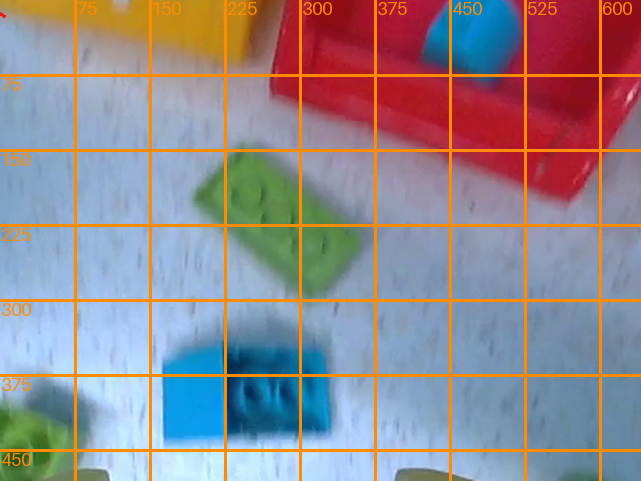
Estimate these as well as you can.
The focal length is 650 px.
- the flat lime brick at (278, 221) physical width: 3.3 centimetres
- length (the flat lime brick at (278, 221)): 6.7 centimetres
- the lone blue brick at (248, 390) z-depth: 22.5 centimetres
